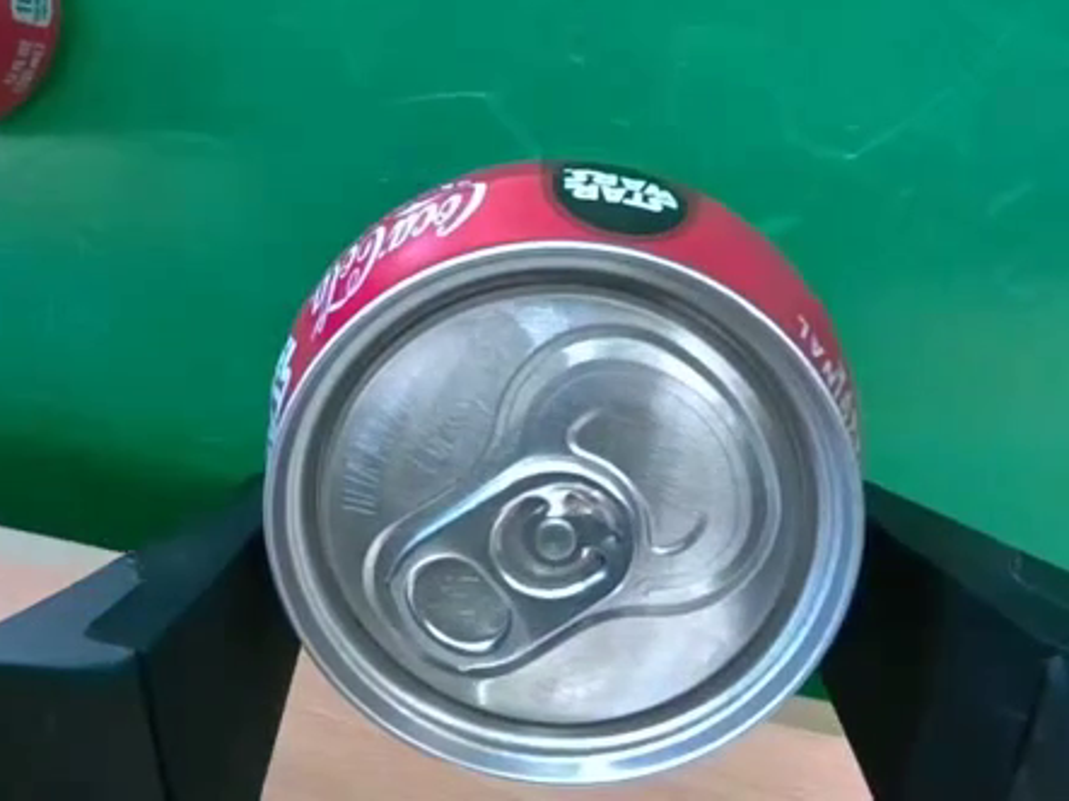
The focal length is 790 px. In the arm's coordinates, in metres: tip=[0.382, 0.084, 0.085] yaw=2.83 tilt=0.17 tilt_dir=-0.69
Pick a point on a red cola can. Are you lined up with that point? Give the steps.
Red cola can: at (568, 512)
Going straight down, the gripper lands at: (568, 500)
Offset right in the picture ≈ 0.001 m
Offset up in the picture ≈ 0.016 m
Picture right, in the arm's axes = (cos(yaw), sin(yaw)) = (cos(2.83), sin(2.83)) = (-0.952, 0.307)
Picture up, in the arm's axes = (-sin(yaw), cos(yaw)) = (-0.307, -0.952)
Move = offset right · picture right + offset up · picture up = 0.001 · (-0.952, 0.307) + 0.016 · (-0.307, -0.952) = (-0.006, -0.015) m
New position = tip + move = (0.382, 0.084) + (-0.006, -0.015) = (0.376, 0.069) m
Distance to move = √((-0.006)² + (-0.015)²) = 0.016 m
Lined up (within 0.02 m)? 0.016 < 0.02, so yes
